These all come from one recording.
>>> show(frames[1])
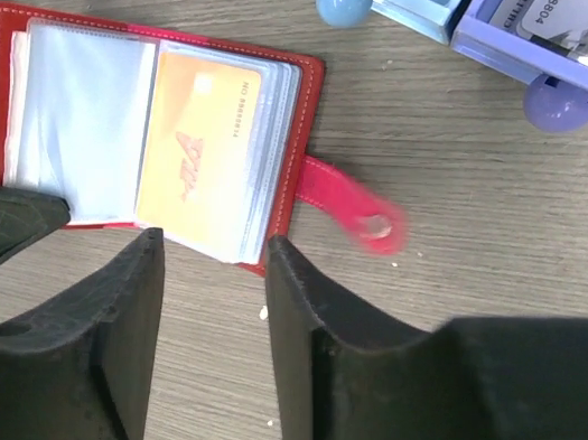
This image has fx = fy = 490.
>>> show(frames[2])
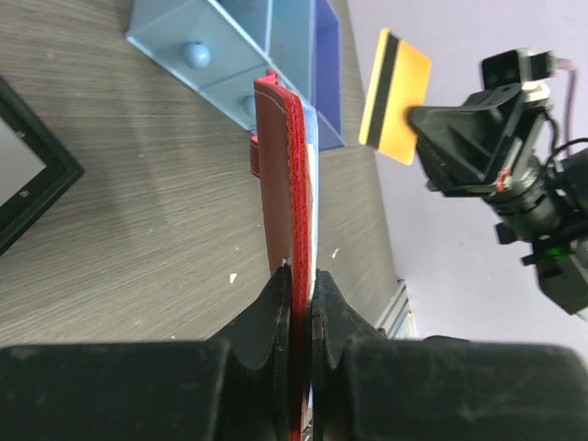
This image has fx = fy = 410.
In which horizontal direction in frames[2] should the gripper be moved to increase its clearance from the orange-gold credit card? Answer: Left.
